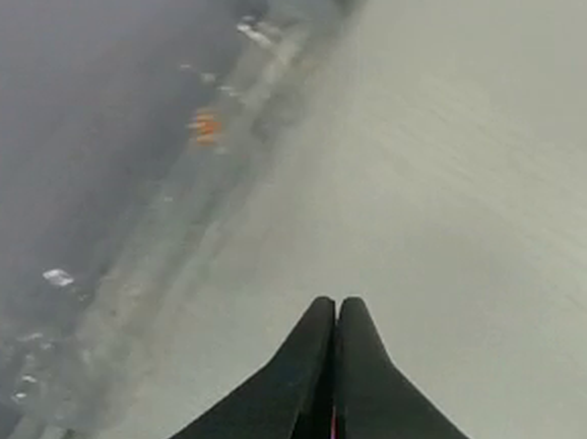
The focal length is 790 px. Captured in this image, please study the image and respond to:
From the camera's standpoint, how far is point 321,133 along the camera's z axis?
0.32 meters

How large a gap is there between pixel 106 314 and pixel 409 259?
0.428 feet

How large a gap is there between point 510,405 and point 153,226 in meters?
0.25

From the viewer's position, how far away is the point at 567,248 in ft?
1.00

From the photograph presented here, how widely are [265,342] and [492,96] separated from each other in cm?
13.6

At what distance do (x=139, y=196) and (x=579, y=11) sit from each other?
19.4 centimetres

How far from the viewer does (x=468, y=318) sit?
31.3 centimetres

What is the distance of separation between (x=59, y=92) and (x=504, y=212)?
17.4cm

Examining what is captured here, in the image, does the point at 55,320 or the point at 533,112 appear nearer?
the point at 533,112

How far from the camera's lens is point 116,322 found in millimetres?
343

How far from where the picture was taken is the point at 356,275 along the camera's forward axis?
321mm

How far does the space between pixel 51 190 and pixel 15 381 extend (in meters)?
0.09

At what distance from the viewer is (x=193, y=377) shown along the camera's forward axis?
0.33 m

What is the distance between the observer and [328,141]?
32.2 centimetres

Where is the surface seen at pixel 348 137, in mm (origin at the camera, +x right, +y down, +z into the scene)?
(23, -33, 321)

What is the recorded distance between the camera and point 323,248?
0.32 metres

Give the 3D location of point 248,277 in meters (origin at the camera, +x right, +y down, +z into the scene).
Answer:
(-0.018, 0.024, 0.328)

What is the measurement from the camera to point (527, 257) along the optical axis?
30.9cm

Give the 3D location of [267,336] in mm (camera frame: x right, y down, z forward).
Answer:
(-10, 48, 327)

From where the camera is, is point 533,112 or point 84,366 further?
point 84,366
